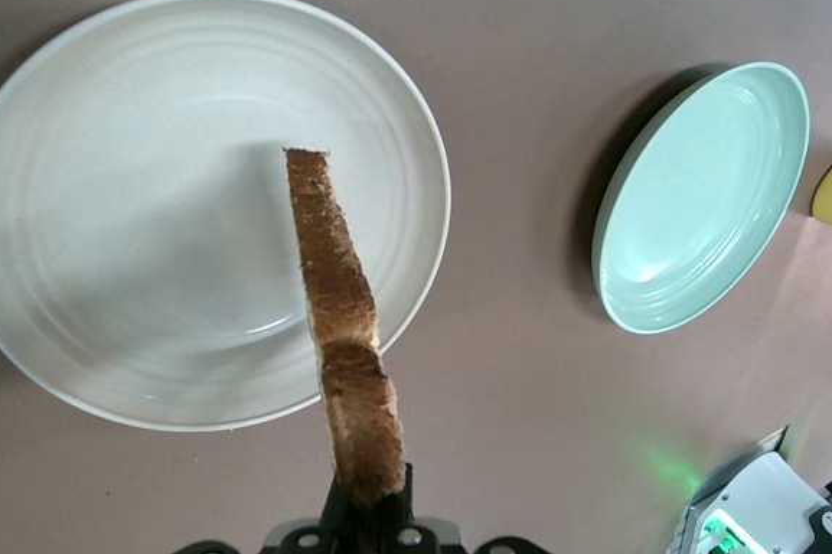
### Determine whether the slice seen at column 343, row 329 is narrower than 1.1 in. Answer in JSON.
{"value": true}

### For this photo, is the slice seen at column 343, row 329 or the plate seen at column 117, row 221 closer to the camera? Answer in JSON.
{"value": "slice"}

### Could you tell me how far apart the slice seen at column 343, row 329 and the plate seen at column 117, row 221 really are? Answer in inches. No need to be exact. Answer in JSON.
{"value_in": 5}

